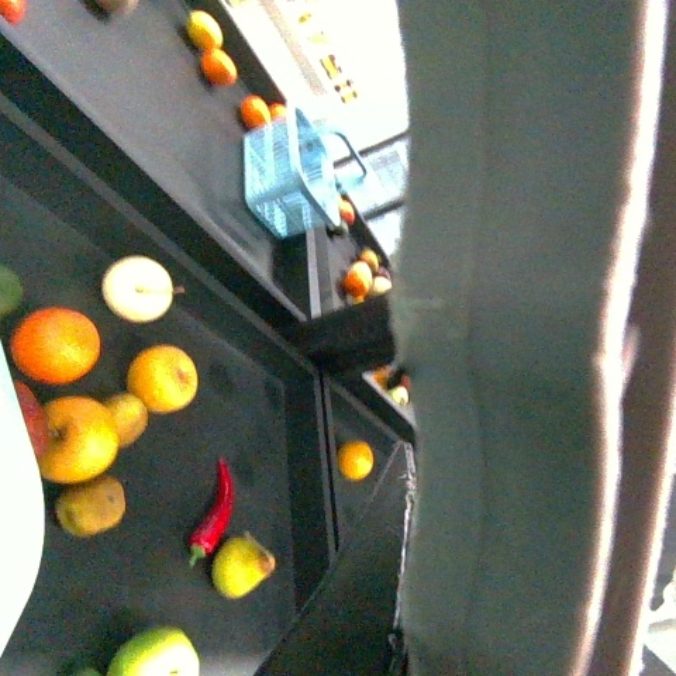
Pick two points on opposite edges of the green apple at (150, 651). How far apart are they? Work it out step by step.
Real span ≈ 7.0 cm
Opposite edges: (117, 651), (195, 651)
Apparent span = 195 − 117 = 78 px
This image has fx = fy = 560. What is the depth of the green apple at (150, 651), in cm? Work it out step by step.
Depth = focal length × real span ÷ apparent span = 560 × 7.0 ÷ 78 = 50.3 cm
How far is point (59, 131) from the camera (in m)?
0.676
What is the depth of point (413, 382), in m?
0.062
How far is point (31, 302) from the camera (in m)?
0.594
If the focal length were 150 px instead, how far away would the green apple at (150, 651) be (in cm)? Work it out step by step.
Depth = focal length × real span ÷ apparent span = 150 × 7.0 ÷ 78 = 13.5 cm
